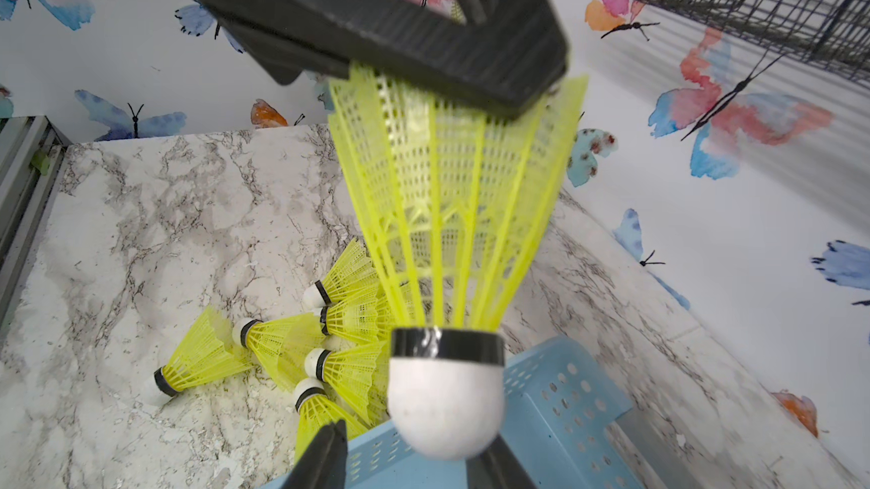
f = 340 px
how much to nudge the hand left or right for the white cork
I need it in millimeters. No need to be exact.
Maybe 9 mm right.
Which vertical adjustment, up or down in the camera picture, aims the jaws straight at the white cork?
The answer is up.
